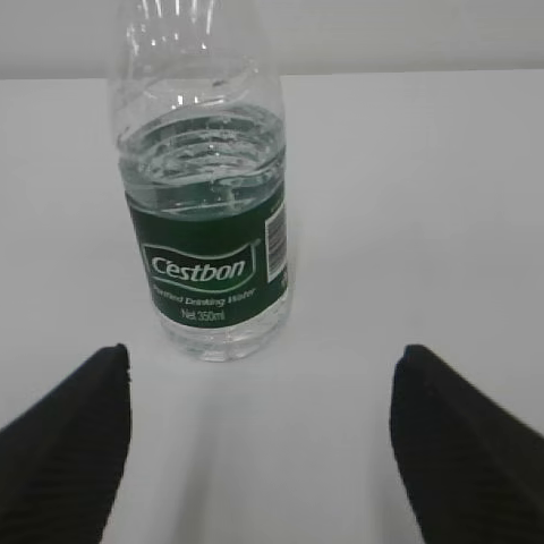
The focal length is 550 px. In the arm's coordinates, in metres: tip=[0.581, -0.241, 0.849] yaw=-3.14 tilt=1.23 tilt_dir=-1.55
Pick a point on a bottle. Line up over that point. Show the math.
Bottle: pixel (197, 112)
Spot straight below the gripper: (272, 529)
Offset right in the picture ~ -0.017 m
Offset up in the picture ~ 0.091 m
Picture right, in the arm's axes = (cos(yaw), sin(yaw)) = (cos(-3.14), sin(-3.14)) = (-1.000, -0.002)
Picture up, in the arm's axes = (-sin(yaw), cos(yaw)) = (0.002, -1.000)
Move = offset right * picture right + offset up * picture up = -0.017 * (-1.000, -0.002) + 0.091 * (0.002, -1.000) = (0.017, -0.091) m
Target = tip + move = (0.581, -0.241) + (0.017, -0.091) = (0.598, -0.332) m
Length of the move = sqrt(0.017**2 + (-0.091)**2) = 0.093 m
Lined up before moving (within 0.02 m)? 0.093 >= 0.02, so no
